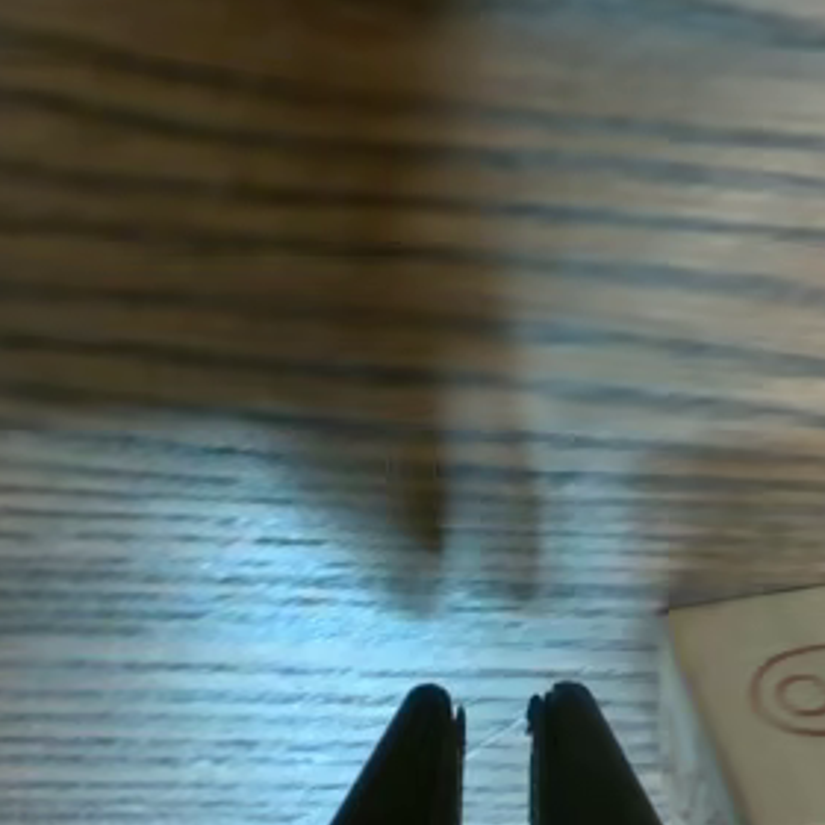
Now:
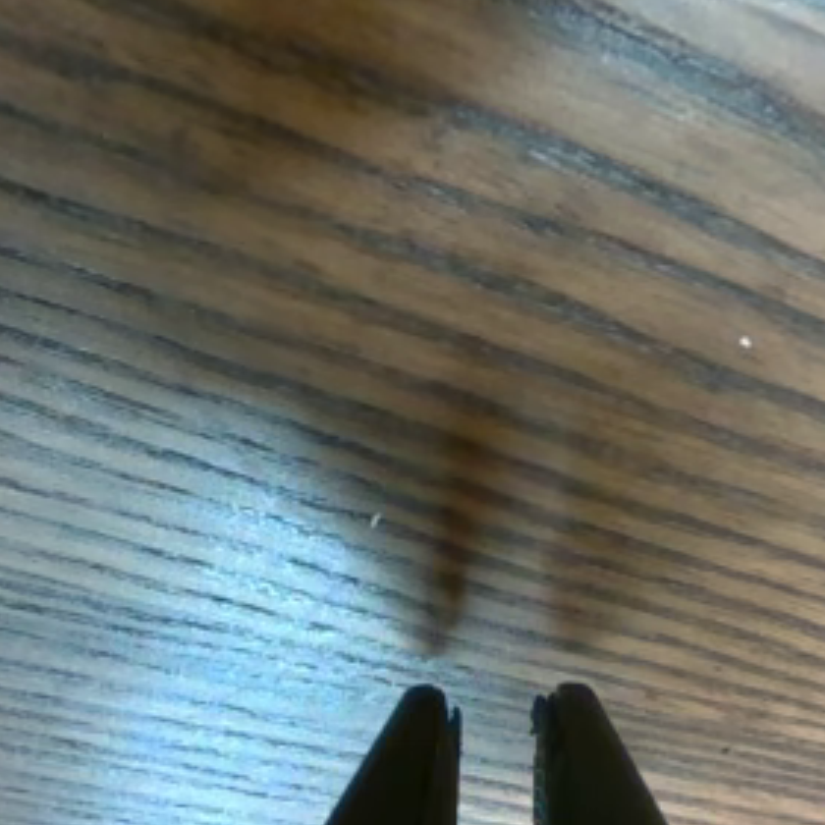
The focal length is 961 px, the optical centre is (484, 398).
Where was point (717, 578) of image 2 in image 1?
out of view
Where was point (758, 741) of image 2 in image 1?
out of view
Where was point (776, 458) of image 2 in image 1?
out of view
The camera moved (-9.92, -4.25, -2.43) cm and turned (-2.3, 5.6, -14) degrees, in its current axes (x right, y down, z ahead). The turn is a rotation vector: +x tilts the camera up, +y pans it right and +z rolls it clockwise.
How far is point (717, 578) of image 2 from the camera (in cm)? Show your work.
Same point in image 1: out of view, so can't triangulate
Estimated depth ≈ 10.1 cm
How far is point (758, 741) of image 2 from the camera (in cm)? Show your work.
Same point in image 1: out of view, so can't triangulate
Estimated depth ≈ 11.5 cm
